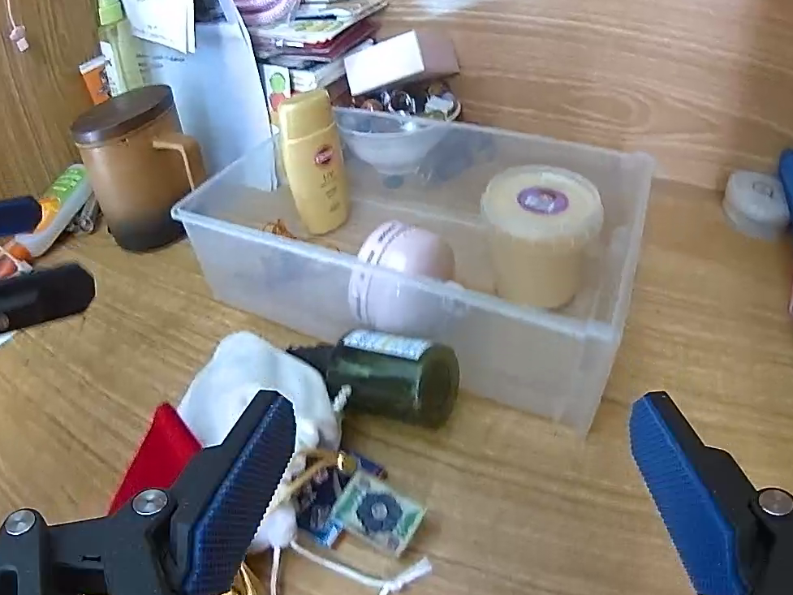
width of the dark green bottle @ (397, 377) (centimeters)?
3.8 centimeters

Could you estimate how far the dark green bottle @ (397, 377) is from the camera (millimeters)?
213 millimeters

